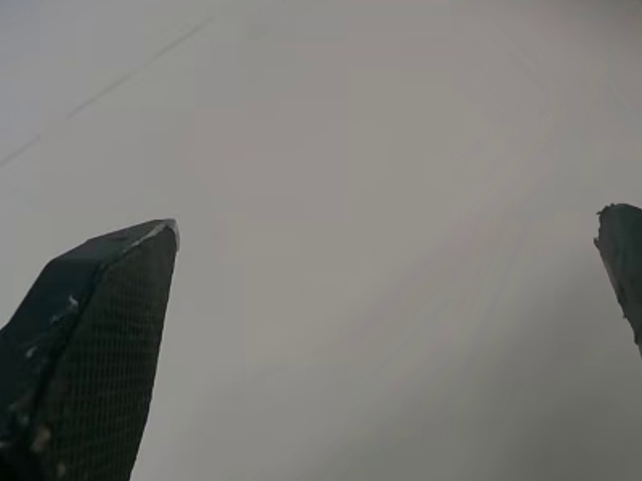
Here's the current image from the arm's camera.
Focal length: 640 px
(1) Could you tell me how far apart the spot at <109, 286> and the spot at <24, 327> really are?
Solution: The spot at <109, 286> and the spot at <24, 327> sit about 0.011 metres from each other.
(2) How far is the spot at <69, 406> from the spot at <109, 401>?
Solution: A straight line from the spot at <69, 406> to the spot at <109, 401> would be 0.010 metres long.
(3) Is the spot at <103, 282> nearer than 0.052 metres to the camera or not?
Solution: no
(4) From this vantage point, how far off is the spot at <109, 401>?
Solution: The distance between the camera and the spot at <109, 401> comes out to 0.076 metres.
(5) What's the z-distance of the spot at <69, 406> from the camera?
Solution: The spot at <69, 406> appears at a camera distance of 0.066 metres.
